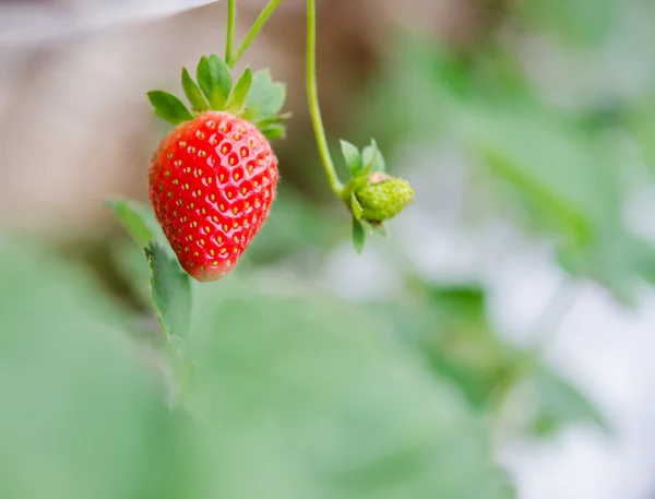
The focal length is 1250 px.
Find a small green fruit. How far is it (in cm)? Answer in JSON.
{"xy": [383, 197], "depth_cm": 27.6}
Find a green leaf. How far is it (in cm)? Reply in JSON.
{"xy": [169, 290], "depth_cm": 26.0}
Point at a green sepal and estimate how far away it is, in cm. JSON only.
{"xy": [214, 80], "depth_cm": 27.3}
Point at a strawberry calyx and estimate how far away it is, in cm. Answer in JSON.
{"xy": [226, 96], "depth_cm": 28.0}
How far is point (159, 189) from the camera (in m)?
0.286
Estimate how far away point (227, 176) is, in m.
0.287
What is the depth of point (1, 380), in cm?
20.8
